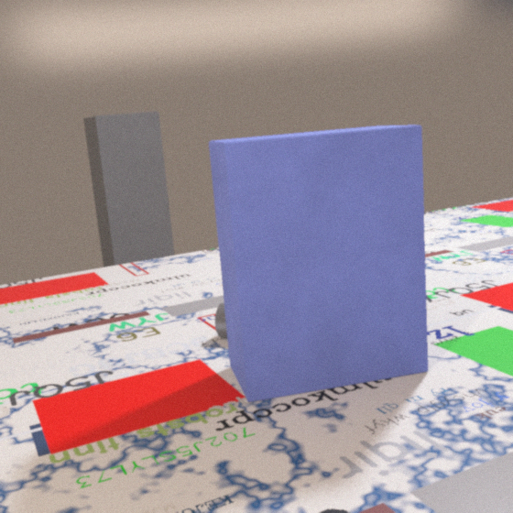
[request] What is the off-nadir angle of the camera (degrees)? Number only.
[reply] 78
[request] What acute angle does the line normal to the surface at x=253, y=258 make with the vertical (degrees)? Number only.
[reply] 90
